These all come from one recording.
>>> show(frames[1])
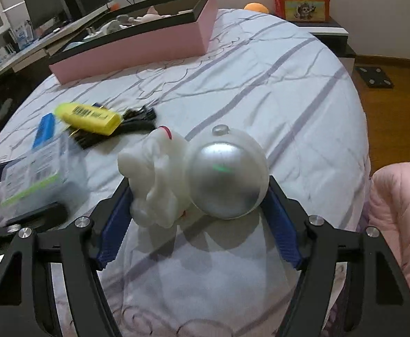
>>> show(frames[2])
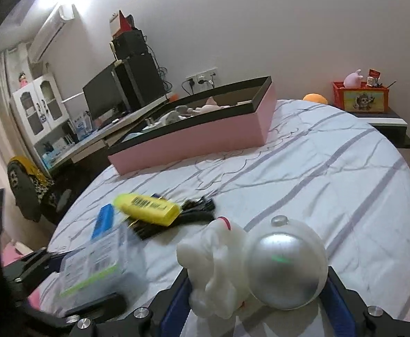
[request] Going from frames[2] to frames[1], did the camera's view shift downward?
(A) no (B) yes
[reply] (B) yes
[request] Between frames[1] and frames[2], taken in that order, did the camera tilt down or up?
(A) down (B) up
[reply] (B) up
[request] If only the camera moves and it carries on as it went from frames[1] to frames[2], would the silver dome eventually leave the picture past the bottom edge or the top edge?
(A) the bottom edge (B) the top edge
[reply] (A) the bottom edge
